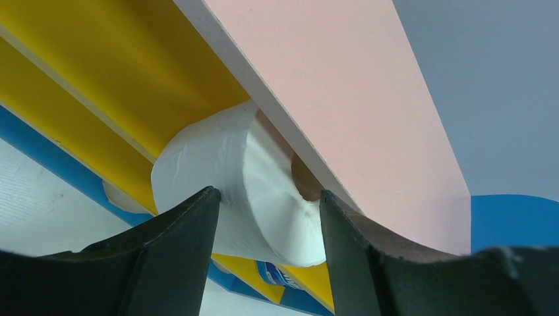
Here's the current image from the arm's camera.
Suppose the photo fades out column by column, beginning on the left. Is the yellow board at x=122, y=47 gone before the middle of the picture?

Yes

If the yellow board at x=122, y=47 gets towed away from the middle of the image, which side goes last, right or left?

Right

